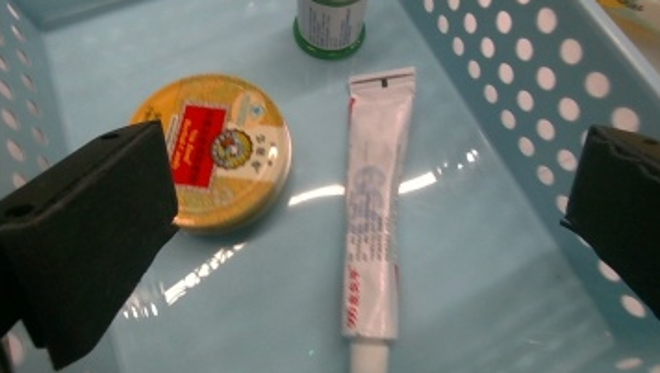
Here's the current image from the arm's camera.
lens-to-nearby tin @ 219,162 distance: 167 mm
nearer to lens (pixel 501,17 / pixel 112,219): pixel 112,219
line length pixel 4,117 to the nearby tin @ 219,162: 84 mm
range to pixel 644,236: 67 mm
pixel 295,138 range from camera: 196 mm
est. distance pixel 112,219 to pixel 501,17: 159 mm
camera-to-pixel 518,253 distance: 178 mm
